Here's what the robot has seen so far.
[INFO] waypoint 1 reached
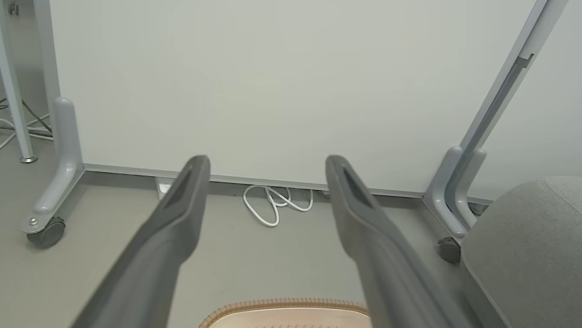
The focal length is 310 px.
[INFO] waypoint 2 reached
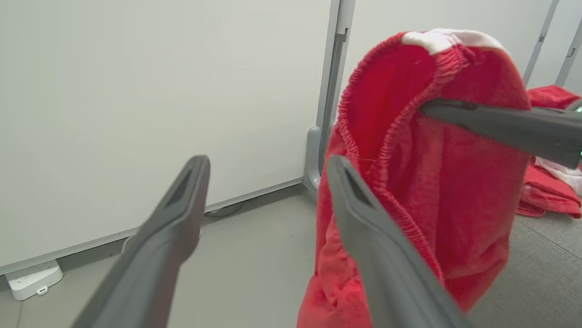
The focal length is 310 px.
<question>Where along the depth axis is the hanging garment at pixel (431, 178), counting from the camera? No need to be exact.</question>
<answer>19 cm.</answer>
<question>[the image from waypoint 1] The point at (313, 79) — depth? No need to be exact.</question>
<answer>67 cm.</answer>
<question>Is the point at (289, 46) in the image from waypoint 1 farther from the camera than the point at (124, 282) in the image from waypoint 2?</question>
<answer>Yep.</answer>
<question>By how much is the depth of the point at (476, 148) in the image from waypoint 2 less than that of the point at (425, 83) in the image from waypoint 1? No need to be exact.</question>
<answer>54 cm.</answer>
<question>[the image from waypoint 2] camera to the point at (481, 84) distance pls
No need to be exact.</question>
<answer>16 cm.</answer>
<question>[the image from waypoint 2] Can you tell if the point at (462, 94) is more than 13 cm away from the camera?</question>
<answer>Yep.</answer>
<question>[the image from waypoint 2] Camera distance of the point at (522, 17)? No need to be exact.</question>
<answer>112 cm.</answer>
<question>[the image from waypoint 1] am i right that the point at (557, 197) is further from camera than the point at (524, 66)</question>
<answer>Nope.</answer>
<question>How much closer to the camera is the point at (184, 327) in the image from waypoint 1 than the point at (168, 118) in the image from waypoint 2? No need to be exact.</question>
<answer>9 cm.</answer>
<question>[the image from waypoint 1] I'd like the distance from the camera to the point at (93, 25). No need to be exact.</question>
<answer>55 cm.</answer>
